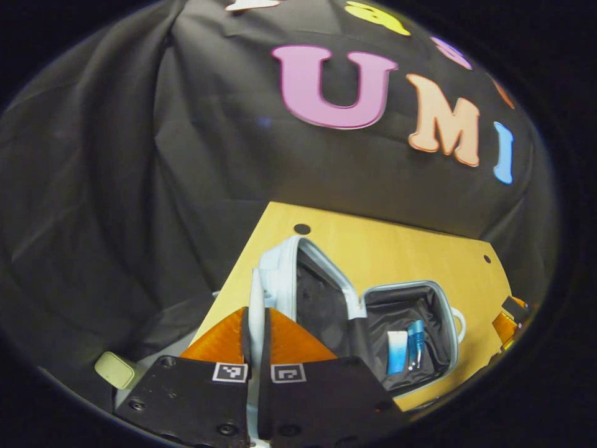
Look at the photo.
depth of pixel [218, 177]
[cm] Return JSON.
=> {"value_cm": 62.1}
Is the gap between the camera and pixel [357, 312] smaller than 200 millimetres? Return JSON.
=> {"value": false}
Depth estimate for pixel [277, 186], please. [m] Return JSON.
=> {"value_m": 0.642}
